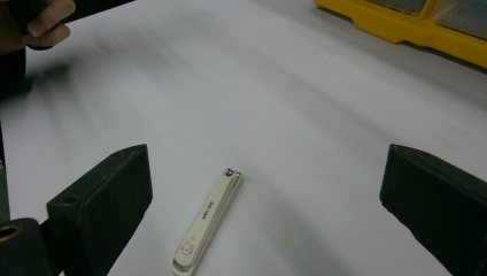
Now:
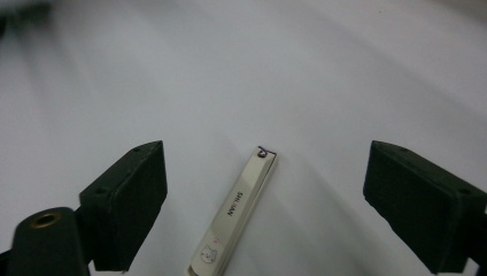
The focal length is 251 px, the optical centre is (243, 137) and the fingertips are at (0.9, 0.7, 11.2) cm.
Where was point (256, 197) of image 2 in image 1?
[225, 205]
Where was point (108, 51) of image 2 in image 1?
[113, 98]
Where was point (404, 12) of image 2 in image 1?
[346, 63]
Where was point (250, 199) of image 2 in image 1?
[220, 206]
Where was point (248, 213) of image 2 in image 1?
[218, 217]
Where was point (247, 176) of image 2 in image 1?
[217, 190]
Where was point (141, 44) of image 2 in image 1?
[140, 92]
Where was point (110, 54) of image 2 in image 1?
[115, 101]
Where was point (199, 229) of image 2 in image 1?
[181, 232]
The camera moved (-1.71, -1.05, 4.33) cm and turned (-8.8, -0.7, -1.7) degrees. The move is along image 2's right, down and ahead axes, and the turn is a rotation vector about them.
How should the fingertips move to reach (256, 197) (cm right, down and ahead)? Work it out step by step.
Same point in image 1: (225, 205)
Lens distortion: small
Without the rotation = (225, 205) rotated by (8.8, 0.7, 1.7) degrees = (227, 164)
Shift in y = 164 - 197 = -33 px
Pixels from centre = 164 - 137 = 27 px
Depth = (focal length × move down - pixels from centre × move ahead) / shift = (251 × (-1.05) - 27 × 4.33) / (-33) = (-263.55 - 116.91) / (-33) = -380.46 / (-33) = 11.5 cm
Right of the camera = (x - centre x) × depth / focal length = (256 - 243) × 11.5 / 251 = 0.6 cm
Down from the camera = (y - centre y) × depth / focal length = (197 - 137) × 11.5 / 251 = 2.7 cm
From the fingertips = (right, down, depth) - fingertips = (0.6, 2.7, 11.5) - (0.9, 0.7, 11.2) = (-0.3, 2.0, 0.3) cm
Would closing now pinch that exact spot? no
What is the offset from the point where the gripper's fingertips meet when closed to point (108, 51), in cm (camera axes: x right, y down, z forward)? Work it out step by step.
Same point in image 1: (113, 98)
Lens distortion: small
Without the rotation = (113, 98) rotated by (8.8, 0.7, 1.7) degrees = (114, 54)
Shift in x = 114 - 108 = 6 px, too small to triangulate
Depth by eye ≈ 19.6 cm
Right of the camera = (x - centre x) × depth / focal length = (108 - 243) × 19.6 / 251 = -10.5 cm
Down from the camera = (y - centre y) × depth / focal length = (51 - 137) × 19.6 / 251 = -6.7 cm
From the fingertips = (right, down, depth) - fingertips = (-10.5, -6.7, 19.6) - (0.9, 0.7, 11.2) = (-11.4, -7.4, 8.4) cm
Would closing now pinch that exact spot? no
